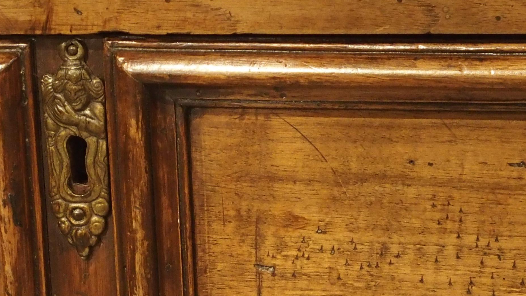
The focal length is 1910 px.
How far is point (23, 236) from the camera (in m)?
0.845
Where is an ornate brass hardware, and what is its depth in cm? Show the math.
Pixel: (77, 149)
Opposite edges: (71, 39), (84, 256)
Size in the image = sqrt((84 - 71)^2 + (256 - 39)^2) = 217 px
Real size: about 9.5 cm
Depth = focal length * real size / size in the image = 1910 * 9.5 / 217 = 83.6 cm
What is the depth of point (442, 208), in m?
0.830
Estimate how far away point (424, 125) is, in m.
0.822
